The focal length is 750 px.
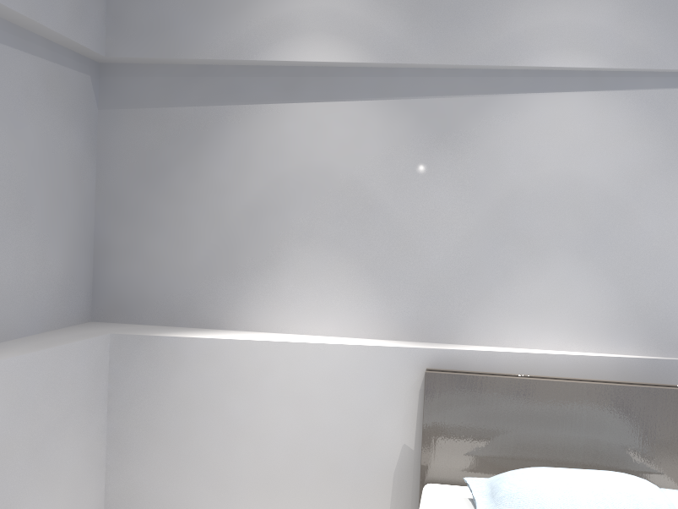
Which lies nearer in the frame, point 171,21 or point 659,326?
point 659,326

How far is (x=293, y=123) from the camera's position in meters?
3.08

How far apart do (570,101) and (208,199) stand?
4.98ft

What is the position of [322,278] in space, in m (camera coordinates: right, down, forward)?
(-0.07, 0.10, 3.08)

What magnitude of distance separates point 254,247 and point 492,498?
54.7 inches

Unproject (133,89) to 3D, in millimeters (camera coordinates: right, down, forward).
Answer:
(-864, -696, 3198)

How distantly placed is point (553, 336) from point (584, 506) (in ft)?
2.70

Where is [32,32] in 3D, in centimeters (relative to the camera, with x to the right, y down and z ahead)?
(-110, -80, 274)

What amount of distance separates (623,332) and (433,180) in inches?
37.5

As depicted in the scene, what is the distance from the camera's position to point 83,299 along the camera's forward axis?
3.18 m

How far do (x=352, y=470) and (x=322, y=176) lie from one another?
117 cm

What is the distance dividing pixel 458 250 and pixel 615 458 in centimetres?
97

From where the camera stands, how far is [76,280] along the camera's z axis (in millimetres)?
3124

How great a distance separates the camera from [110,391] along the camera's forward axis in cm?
295

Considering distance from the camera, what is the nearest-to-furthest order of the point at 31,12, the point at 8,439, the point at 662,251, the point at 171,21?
the point at 8,439, the point at 31,12, the point at 662,251, the point at 171,21

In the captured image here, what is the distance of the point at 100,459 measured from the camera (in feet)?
9.59

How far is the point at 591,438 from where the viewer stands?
2686mm

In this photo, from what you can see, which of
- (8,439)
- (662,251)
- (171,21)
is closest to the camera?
(8,439)

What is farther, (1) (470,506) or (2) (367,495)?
(2) (367,495)

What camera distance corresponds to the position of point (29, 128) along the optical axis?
9.02ft

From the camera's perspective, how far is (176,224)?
10.4ft

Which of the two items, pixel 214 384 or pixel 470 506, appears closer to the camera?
pixel 470 506

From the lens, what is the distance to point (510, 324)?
295 cm
